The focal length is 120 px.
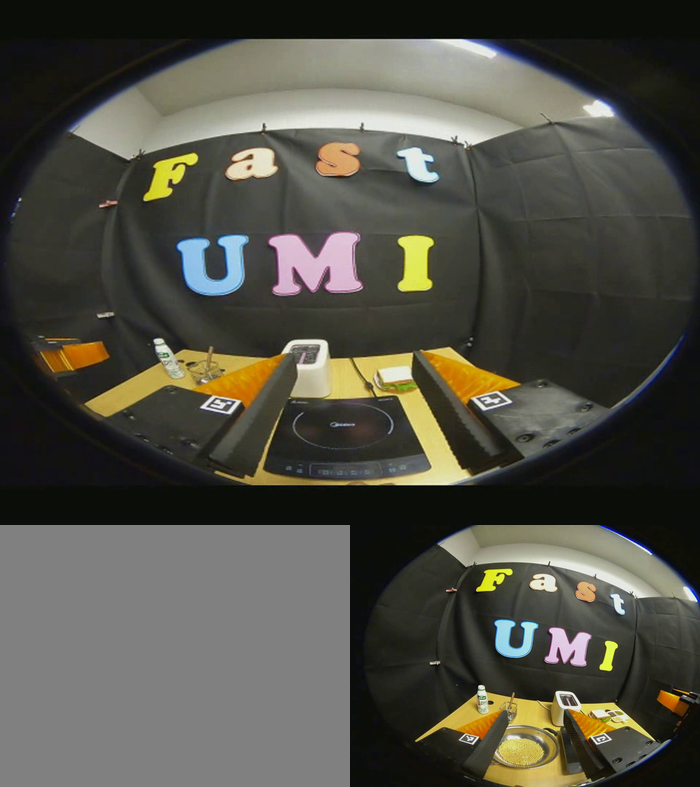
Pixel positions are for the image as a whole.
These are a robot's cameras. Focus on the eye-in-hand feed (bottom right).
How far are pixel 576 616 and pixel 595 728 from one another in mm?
937

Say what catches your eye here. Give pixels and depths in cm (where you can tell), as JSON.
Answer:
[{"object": "wire basket", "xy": [510, 712]}, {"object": "induction cooktop", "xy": [569, 751]}, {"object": "tabletop", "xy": [528, 715], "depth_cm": 64.0}, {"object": "toaster", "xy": [565, 703], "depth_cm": 53.6}, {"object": "pot", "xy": [525, 751]}, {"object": "bottle", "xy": [482, 700], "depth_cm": 56.2}]

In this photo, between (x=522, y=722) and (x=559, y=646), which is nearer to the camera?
(x=522, y=722)

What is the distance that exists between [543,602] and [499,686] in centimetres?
84.8

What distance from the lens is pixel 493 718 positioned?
12.0 cm

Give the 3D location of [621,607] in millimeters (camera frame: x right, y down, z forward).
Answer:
(919, -565, 758)

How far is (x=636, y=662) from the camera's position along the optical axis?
0.758 metres

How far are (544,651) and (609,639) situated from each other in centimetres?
58.7

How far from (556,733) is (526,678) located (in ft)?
1.789

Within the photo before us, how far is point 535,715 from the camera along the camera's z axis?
0.641m

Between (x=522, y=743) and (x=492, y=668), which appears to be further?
(x=492, y=668)

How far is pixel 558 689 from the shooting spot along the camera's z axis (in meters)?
0.909

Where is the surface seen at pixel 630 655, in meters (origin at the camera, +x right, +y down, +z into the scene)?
(1.008, -0.014, 0.800)

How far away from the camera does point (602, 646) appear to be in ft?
2.734

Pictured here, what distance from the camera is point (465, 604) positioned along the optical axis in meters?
0.853

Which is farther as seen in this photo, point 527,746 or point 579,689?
point 579,689

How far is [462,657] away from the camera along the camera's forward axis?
2.938 ft

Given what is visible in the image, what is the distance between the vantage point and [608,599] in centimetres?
77.0
